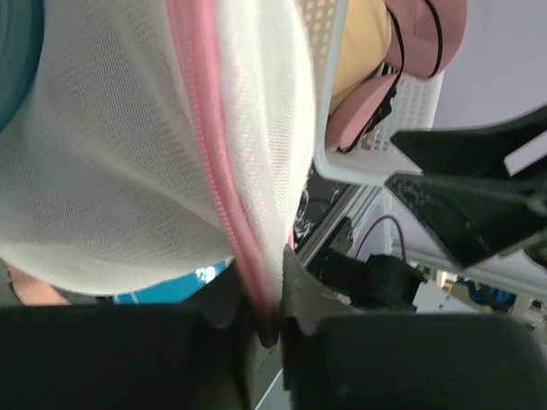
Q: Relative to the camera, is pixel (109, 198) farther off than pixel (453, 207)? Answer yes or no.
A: no
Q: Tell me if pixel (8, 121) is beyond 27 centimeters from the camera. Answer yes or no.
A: no
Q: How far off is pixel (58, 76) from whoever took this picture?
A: 13.0 centimeters
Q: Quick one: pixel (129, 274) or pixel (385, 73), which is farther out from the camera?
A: pixel (385, 73)
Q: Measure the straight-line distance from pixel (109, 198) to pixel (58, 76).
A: 4.8 centimeters
